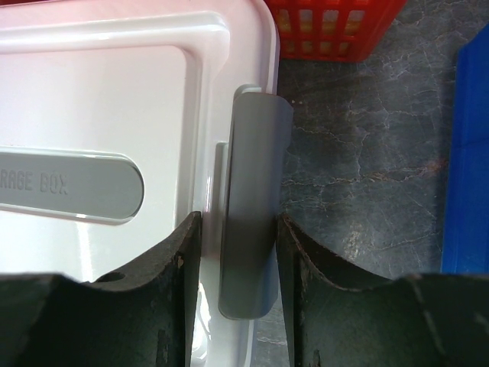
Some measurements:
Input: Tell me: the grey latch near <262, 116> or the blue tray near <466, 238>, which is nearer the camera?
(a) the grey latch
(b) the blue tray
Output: (a) the grey latch
